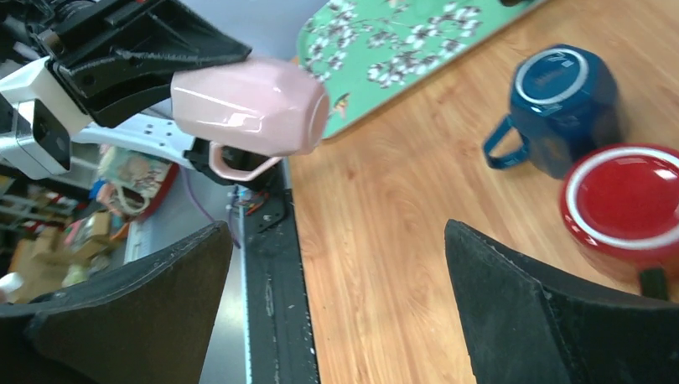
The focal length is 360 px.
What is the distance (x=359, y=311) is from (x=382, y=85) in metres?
0.320

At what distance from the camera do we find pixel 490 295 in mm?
103

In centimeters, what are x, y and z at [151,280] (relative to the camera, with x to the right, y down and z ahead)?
(-4.6, 2.2, 8.8)

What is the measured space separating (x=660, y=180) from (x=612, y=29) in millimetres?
216

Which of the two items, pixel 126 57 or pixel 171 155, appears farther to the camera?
pixel 171 155

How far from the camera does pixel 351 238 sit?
48.0 cm

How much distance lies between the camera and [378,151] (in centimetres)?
50.3

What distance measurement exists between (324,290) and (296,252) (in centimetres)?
8.2

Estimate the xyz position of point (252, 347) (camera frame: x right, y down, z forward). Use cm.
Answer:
(-12.5, 22.5, 52.1)

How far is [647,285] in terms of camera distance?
0.748 ft

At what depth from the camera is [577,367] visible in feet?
0.219

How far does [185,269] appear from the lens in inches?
4.22

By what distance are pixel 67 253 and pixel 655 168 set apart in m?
3.945

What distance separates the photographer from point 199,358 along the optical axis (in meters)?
0.119

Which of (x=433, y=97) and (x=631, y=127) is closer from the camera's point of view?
(x=631, y=127)

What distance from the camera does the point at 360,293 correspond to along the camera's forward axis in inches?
17.42

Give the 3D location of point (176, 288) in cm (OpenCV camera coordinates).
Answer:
(-4.6, 2.7, 10.2)

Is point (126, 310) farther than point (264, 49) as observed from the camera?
No

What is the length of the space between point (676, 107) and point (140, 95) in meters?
0.441

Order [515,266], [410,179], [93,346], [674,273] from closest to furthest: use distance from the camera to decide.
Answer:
[93,346]
[515,266]
[674,273]
[410,179]

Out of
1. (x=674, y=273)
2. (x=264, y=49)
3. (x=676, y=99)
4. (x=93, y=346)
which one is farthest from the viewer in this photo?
(x=264, y=49)

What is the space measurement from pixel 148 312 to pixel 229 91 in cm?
20.9

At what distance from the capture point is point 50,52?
23.2 cm
